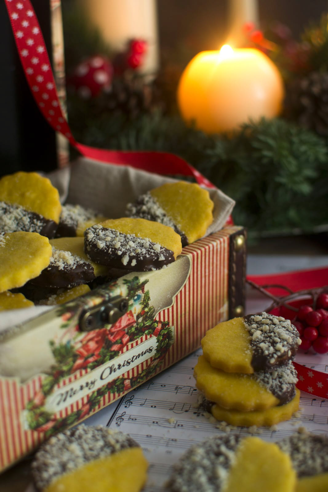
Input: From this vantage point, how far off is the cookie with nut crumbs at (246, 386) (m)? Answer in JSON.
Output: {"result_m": 0.384}
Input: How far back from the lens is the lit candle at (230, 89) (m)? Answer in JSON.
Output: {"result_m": 0.527}
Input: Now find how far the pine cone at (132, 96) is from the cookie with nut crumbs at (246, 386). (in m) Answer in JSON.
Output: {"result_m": 0.273}
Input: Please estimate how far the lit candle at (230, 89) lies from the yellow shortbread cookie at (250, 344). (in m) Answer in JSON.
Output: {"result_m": 0.211}
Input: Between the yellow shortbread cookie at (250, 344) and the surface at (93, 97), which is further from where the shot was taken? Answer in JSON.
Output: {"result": "surface at (93, 97)"}
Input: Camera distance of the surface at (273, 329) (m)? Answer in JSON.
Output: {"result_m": 0.399}
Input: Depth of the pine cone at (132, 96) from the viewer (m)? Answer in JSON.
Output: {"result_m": 0.571}
